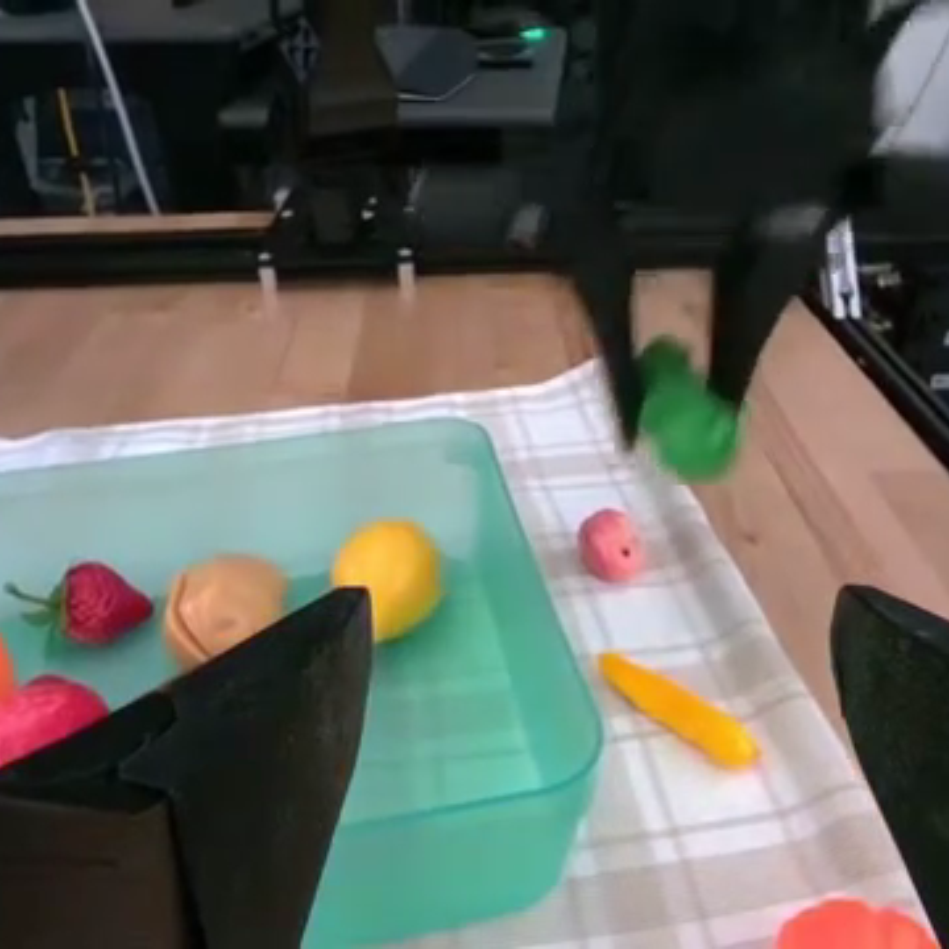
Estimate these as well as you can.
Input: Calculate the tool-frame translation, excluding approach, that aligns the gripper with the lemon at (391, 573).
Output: It's 6 cm left and 9 cm down.
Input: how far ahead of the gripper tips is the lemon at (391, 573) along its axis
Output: 20 cm ahead.
